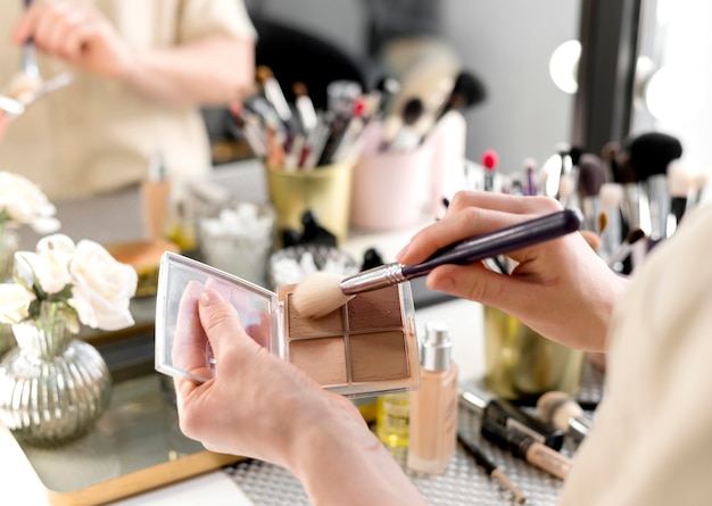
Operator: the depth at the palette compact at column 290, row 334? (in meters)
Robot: roughly 0.83 m
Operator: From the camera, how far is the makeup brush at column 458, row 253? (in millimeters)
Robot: roughly 755 mm
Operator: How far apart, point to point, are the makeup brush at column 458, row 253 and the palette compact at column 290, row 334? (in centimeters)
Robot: roughly 13 cm
